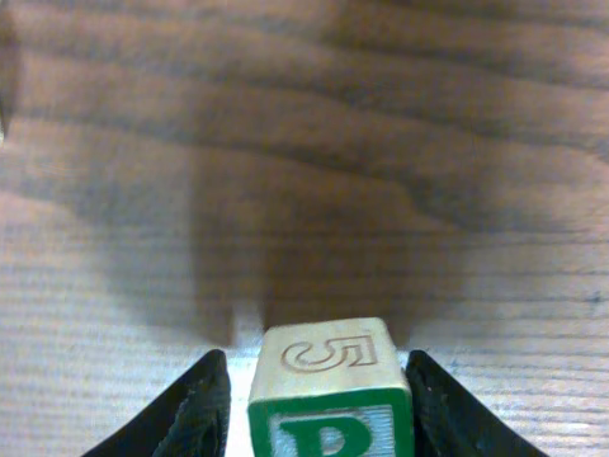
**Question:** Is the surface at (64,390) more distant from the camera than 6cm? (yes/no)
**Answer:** yes

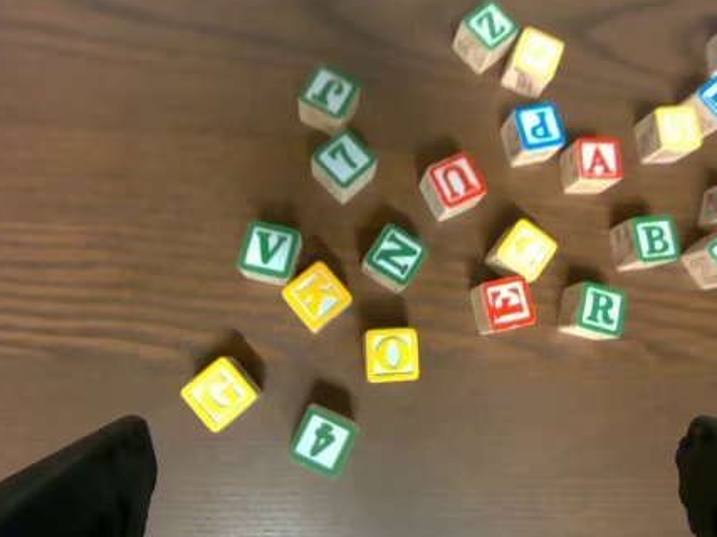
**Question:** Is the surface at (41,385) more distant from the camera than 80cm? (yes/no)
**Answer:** no

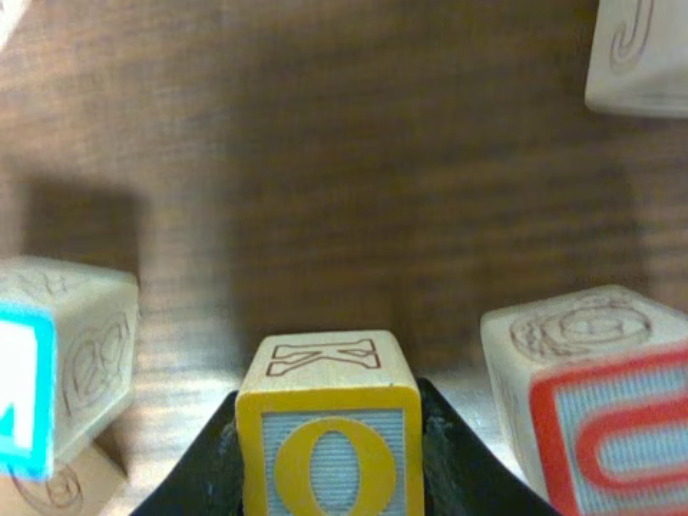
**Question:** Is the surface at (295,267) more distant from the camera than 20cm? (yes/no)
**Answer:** no

